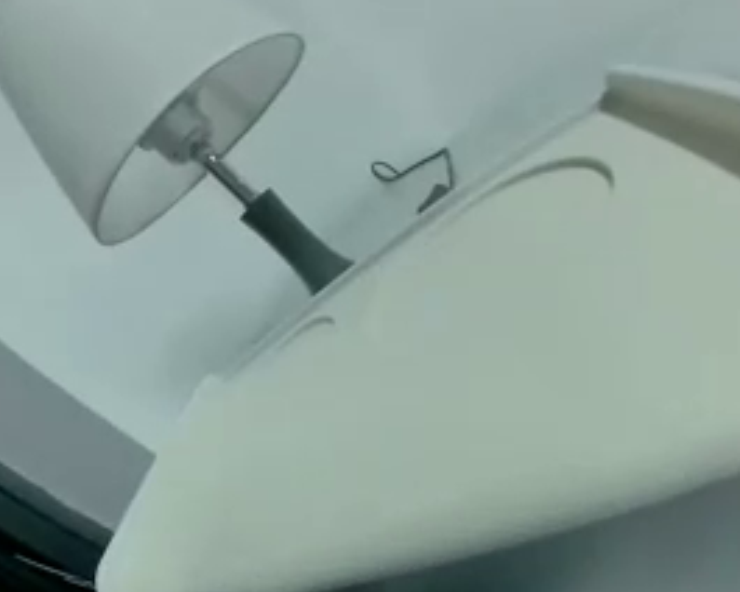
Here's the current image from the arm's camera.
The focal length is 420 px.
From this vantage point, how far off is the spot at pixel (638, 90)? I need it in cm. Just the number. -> 11.2
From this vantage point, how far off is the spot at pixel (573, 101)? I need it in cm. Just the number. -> 46.4
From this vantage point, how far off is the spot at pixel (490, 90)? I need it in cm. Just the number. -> 75.2
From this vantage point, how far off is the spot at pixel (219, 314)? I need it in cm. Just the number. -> 65.4
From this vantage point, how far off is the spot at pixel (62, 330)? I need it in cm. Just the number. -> 42.8
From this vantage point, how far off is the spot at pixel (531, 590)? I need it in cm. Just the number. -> 6.7
